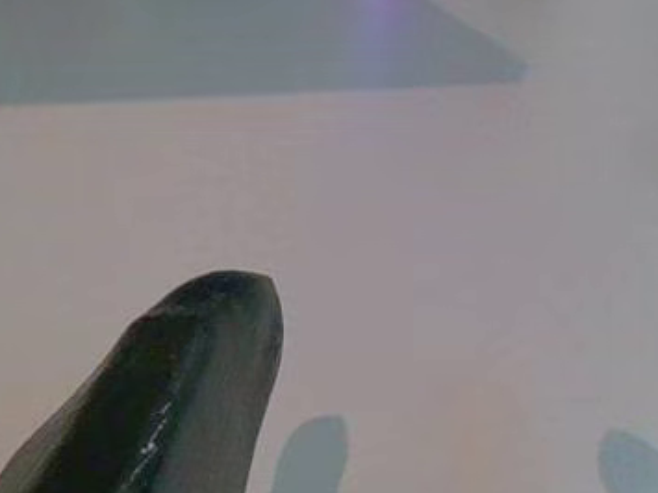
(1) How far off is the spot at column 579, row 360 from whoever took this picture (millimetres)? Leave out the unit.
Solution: 185
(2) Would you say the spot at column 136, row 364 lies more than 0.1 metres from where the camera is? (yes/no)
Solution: No.
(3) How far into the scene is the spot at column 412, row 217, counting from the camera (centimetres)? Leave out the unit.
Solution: 24.3
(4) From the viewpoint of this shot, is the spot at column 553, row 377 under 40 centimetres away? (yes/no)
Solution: Yes.
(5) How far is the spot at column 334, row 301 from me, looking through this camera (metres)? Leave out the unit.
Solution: 0.203
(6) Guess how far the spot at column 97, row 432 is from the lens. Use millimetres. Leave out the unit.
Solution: 67
